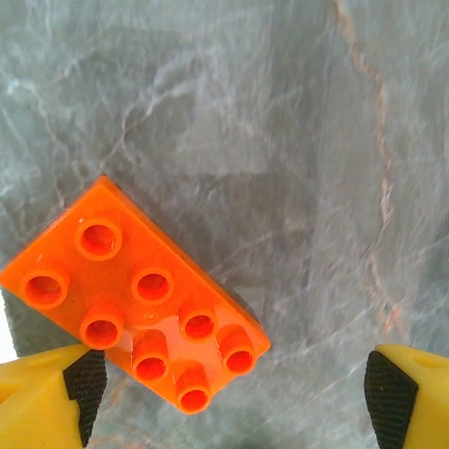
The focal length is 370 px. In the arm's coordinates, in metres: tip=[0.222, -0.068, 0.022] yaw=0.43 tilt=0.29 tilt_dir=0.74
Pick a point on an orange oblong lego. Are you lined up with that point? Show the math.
Orange oblong lego: pixel (131, 295)
Where the gripper would land: (233, 359)
Gap right in the image ~ -0.024 m
Gap up in the image ~ 0.021 m
Image right, in the arm's axes = (cos(yaw), sin(yaw)) = (cos(0.43), sin(0.43)) = (0.909, 0.417)
Image up, in the arm's axes = (-sin(yaw), cos(yaw)) = (-0.417, 0.909)
Move = gap right * image right + gap up * image up = -0.024 * (0.909, 0.417) + 0.021 * (-0.417, 0.909) = (-0.031, 0.009) m
Target = tip + move = (0.222, -0.068) + (-0.031, 0.009) = (0.191, -0.059) m
Distance to move = sqrt((-0.031)**2 + 0.009**2) = 0.032 m
Lined up (within 0.02 m)? 0.032 >= 0.02, so no
